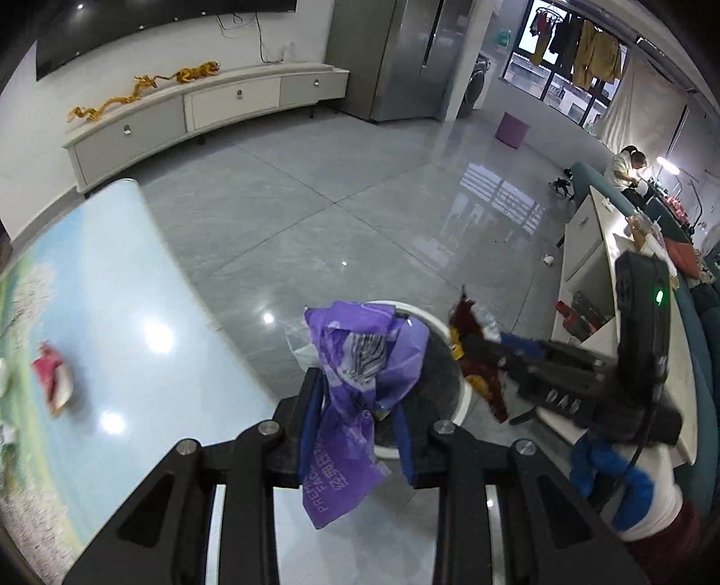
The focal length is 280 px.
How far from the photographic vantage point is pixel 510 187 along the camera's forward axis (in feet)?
5.171

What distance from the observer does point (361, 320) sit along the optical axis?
104 mm

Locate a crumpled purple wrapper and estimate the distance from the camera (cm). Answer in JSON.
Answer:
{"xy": [360, 360], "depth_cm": 9.7}

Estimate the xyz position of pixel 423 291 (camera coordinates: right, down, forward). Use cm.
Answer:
(21.4, -3.8, 86.7)

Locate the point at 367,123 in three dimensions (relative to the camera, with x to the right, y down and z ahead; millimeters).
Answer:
(82, -1300, 1699)

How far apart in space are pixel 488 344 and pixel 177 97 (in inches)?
60.06

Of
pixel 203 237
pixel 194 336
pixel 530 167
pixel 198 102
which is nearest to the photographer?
pixel 194 336

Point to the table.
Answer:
[117, 288]

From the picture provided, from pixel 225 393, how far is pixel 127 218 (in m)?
0.231

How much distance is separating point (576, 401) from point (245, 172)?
1335mm

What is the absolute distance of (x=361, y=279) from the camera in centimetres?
84.7

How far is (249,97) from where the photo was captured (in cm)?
114.5

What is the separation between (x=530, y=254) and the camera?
114.6 cm

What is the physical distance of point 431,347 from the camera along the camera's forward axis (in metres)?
0.478

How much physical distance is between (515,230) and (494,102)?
2841 mm

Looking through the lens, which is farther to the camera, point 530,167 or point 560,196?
point 530,167

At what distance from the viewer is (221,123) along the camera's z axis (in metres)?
1.147

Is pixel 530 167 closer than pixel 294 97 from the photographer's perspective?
No

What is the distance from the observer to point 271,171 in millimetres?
1122
